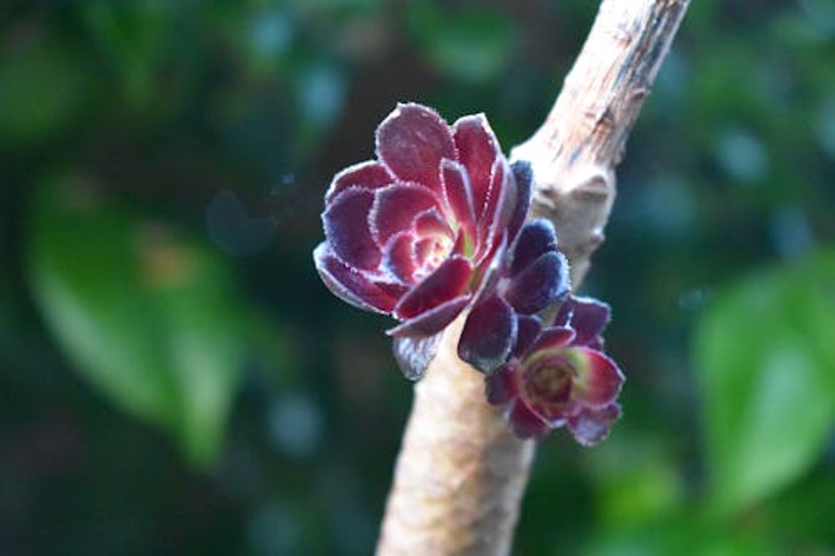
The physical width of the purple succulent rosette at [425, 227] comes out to 0.055 m.
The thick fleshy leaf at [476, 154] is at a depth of 0.428 m.
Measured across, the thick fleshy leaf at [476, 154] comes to 0.009 m.
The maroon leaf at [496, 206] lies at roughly 0.411 m from the camera.
